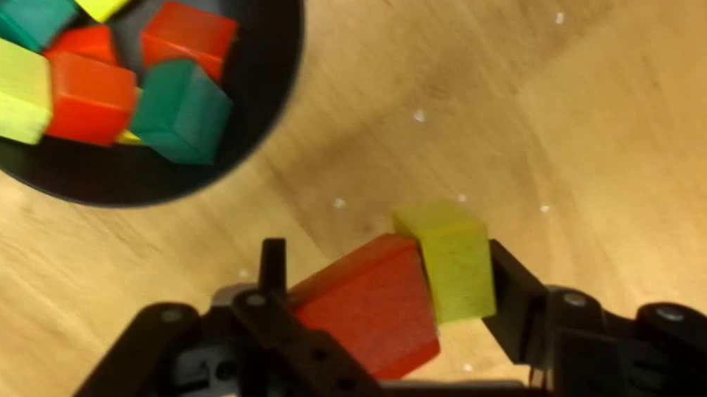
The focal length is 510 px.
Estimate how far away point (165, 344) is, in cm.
10.3
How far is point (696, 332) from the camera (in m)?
0.109
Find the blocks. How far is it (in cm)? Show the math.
Position in the image: (89, 102)
Opposite edges: (78, 142), (93, 58)
Size in the image = √((93 - 78)² + (142 - 58)²) = 85 px
Actual size ≈ 4.4 cm
Depth = focal length × actual size / size in the image = 510 × 4.4 / 85 = 26.4 cm
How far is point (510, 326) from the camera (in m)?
0.139
